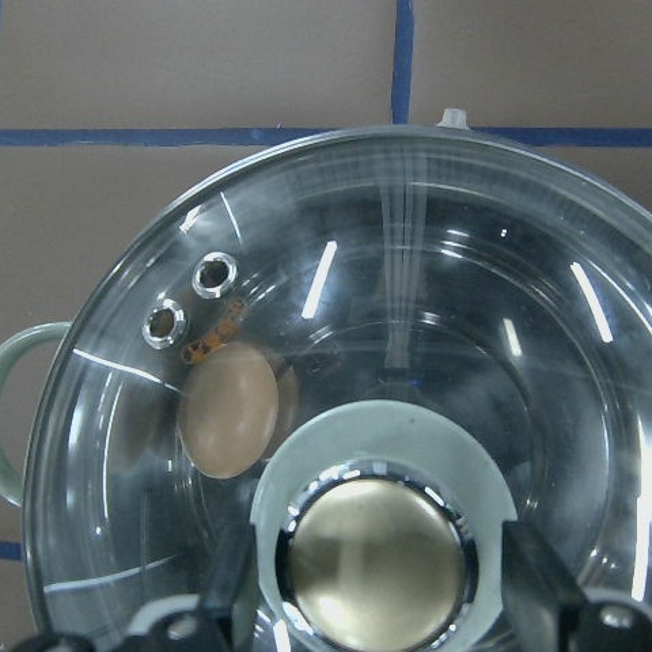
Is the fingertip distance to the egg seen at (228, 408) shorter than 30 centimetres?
Yes.
